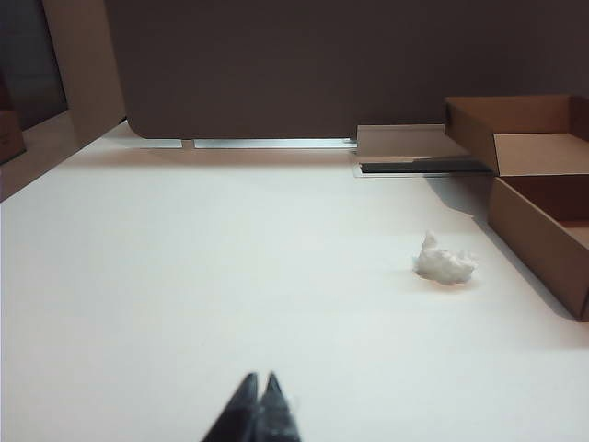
Query: Ignoring left-right and up-down, how far ahead of the fingers along the gripper's axis is the paper box seen at x=538, y=235, in metres? Number only.
Result: 0.288
Query: Say whether the paper box seen at x=538, y=235 is left of the gripper. Reply YES or NO.
Result: NO
